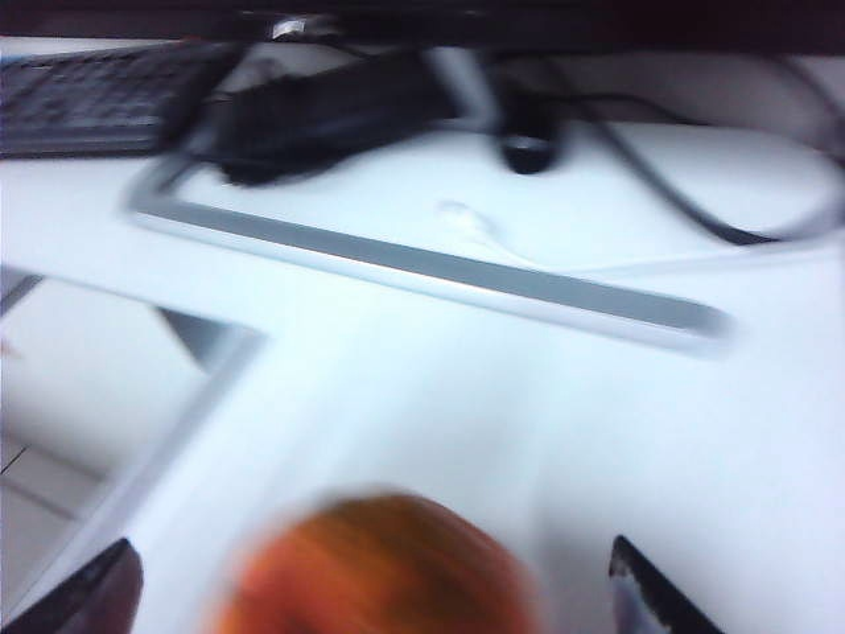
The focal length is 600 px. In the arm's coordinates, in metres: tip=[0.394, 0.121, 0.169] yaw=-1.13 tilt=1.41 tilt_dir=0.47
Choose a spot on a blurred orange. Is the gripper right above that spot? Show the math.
Blurred orange: pixel (384, 562)
Going straight down, the gripper lands at: (392, 594)
Error right in the picture ~ -0.001 m
Error up in the picture ~ 0.006 m
Picture right, in the arm's axes = (cos(yaw), sin(yaw)) = (cos(-1.13), sin(-1.13)) = (0.427, -0.904)
Picture up, in the arm's axes = (-sin(yaw), cos(yaw)) = (0.904, 0.427)
Move = error right * picture right + error up * picture up = -0.001 * (0.427, -0.904) + 0.006 * (0.904, 0.427) = (0.005, 0.003) m
Target = tip + move = (0.394, 0.121) + (0.005, 0.003) = (0.399, 0.124) m
Distance to move = sqrt(0.005**2 + 0.003**2) = 0.006 m
Lined up (within 0.02 m)? 0.006 < 0.02, so yes
